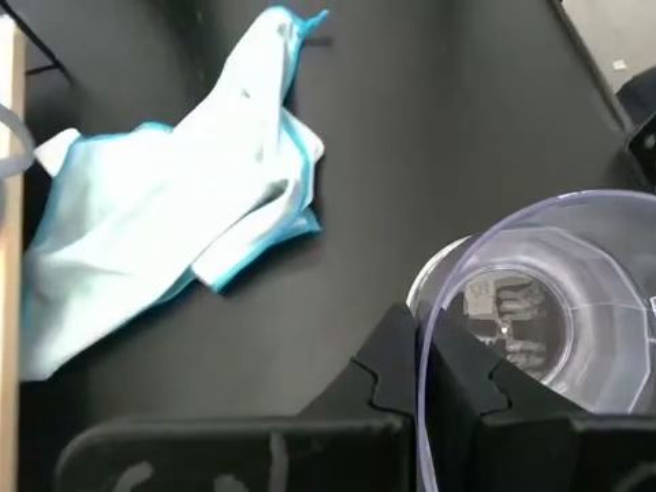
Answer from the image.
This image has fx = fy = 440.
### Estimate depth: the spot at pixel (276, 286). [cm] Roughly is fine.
about 30cm

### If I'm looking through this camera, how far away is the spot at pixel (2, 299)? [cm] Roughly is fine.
about 28cm

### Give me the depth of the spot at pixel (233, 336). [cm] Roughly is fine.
about 29cm

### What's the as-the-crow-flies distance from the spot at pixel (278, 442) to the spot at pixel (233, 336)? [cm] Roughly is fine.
about 27cm

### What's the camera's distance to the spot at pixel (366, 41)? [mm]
about 383mm

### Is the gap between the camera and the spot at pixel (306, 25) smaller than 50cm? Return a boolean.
true

